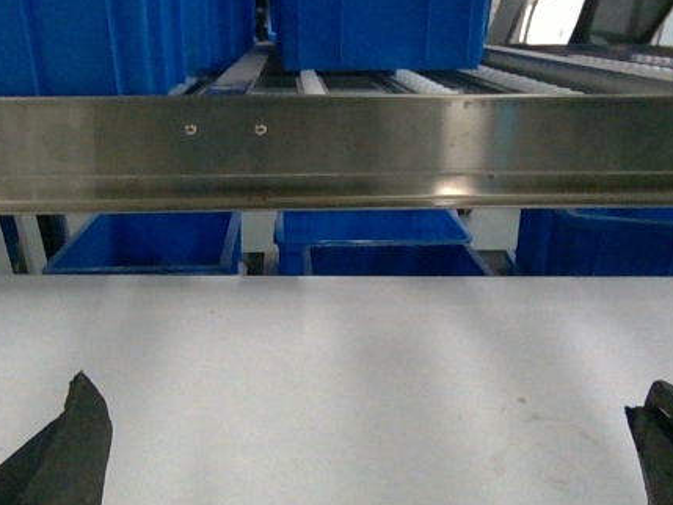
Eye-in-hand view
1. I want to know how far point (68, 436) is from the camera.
87 mm.
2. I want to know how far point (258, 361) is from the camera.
511 mm.
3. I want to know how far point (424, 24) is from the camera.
969 mm.
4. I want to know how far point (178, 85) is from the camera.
634 mm.
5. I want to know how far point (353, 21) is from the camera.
957 mm.
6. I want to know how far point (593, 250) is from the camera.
883 mm.
